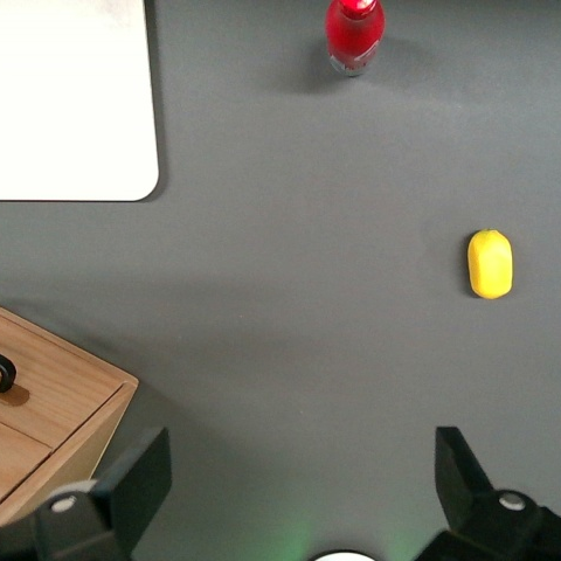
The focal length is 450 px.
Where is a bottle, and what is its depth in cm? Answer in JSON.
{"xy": [355, 22], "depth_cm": 34.6}
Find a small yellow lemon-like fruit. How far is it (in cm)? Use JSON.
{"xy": [490, 251], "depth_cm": 50.8}
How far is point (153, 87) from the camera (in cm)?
50.6
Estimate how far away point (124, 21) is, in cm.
48.6
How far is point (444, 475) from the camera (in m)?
0.13
